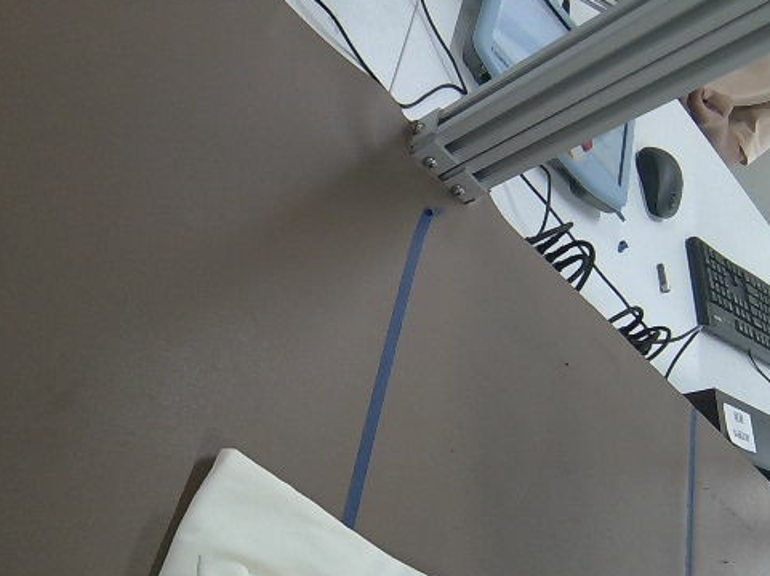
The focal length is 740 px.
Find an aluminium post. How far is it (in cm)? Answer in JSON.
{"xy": [556, 77], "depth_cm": 45.1}
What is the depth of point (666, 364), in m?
0.976
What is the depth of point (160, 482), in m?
0.351
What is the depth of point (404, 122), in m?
0.540
